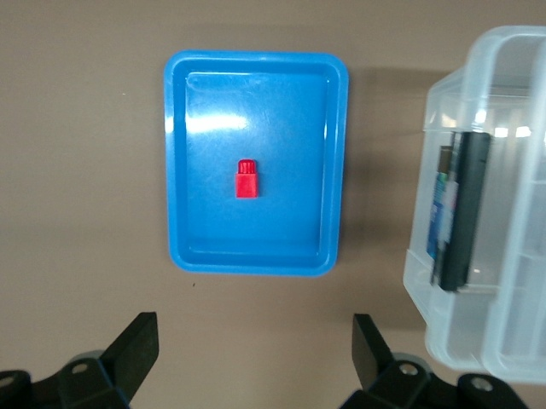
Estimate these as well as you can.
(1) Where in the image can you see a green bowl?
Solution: No green bowl in view, so I can't say.
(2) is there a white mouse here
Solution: No
(3) The blue tray at (174, 169): how wide?
Solution: 10 inches
